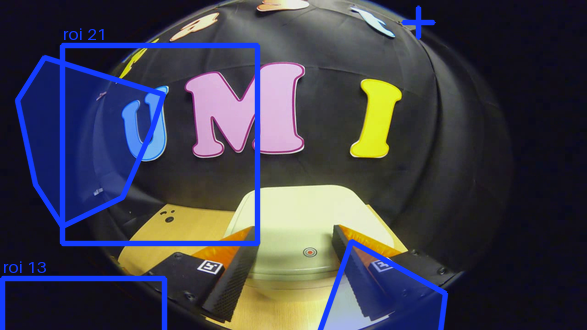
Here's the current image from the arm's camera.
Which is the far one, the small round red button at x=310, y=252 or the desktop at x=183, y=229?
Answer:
the desktop
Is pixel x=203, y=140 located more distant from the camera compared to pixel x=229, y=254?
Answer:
yes
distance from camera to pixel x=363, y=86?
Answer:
about 13.1 inches
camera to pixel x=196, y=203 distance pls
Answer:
about 22.2 inches
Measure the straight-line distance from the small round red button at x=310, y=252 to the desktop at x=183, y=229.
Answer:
about 24.8 inches
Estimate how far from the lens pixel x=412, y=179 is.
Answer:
about 20.3 inches
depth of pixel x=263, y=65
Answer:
about 11.5 inches
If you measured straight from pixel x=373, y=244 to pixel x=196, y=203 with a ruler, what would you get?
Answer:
about 28.0 inches
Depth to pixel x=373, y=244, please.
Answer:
about 3.7 inches
